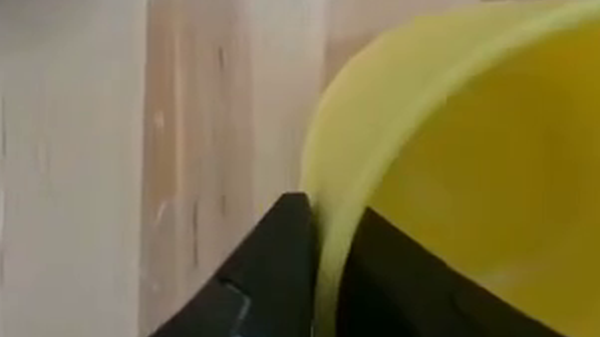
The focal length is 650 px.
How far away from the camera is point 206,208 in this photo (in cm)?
18.5

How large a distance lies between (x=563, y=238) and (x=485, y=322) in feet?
0.322

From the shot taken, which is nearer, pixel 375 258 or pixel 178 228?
pixel 375 258

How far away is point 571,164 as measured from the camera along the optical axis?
6.01 inches

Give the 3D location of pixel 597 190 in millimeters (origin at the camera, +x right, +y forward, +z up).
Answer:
(66, 149, -5)

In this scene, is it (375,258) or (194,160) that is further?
(194,160)

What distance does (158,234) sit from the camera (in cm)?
18.2

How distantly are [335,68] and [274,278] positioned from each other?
119 mm

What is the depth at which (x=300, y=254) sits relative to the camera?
8.2 cm

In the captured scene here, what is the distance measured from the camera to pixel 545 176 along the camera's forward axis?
0.157m

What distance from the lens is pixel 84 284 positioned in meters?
0.179

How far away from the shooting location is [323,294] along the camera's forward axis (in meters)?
0.086

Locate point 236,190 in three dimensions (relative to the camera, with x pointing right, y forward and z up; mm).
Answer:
(-19, 186, -6)

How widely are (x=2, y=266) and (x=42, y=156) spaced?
3.2 centimetres

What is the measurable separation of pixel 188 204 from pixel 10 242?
0.048m

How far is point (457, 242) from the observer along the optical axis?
166 millimetres

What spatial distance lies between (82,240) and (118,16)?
0.062 m

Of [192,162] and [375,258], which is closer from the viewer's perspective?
[375,258]

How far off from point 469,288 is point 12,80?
0.130m

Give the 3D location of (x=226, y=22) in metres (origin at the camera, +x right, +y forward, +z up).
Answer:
(-0.020, 0.173, 0.040)

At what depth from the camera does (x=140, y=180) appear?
0.580ft
